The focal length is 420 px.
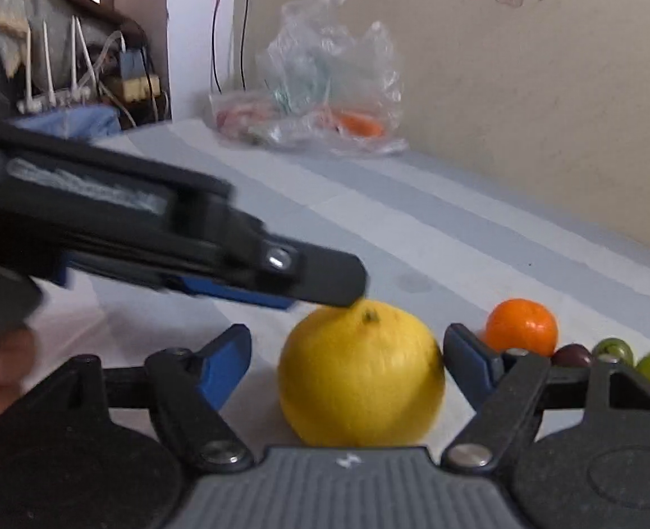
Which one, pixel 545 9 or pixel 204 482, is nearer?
pixel 204 482

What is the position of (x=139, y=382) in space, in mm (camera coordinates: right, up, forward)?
(-39, -25, 80)

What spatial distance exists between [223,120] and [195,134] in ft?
0.148

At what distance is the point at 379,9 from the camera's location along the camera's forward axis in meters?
0.475

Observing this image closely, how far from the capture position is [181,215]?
0.091m

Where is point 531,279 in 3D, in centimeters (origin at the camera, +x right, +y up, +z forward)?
(14.2, -1.2, 26.6)

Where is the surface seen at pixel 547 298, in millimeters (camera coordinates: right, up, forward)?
(144, -24, 245)

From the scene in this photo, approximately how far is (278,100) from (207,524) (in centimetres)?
53.5

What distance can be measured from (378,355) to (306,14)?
51.5 cm

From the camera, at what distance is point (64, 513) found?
0.134 ft

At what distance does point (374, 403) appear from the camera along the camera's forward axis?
0.115 metres

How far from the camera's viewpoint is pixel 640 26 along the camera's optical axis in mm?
259

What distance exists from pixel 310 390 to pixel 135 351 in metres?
0.130

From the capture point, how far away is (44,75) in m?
0.619

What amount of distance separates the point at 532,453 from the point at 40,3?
93.0 cm

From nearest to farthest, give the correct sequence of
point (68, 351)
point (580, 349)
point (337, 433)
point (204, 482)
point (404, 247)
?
point (204, 482) < point (337, 433) < point (580, 349) < point (68, 351) < point (404, 247)

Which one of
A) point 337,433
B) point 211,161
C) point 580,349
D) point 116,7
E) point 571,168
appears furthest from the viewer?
point 116,7

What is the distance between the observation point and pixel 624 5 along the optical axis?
0.858 feet

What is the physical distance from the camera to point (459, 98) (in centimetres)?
44.8

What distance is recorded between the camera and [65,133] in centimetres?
56.1

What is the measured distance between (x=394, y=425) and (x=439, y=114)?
1.460 feet

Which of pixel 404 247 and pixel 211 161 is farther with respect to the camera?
pixel 211 161

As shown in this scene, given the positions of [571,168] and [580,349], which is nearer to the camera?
[580,349]
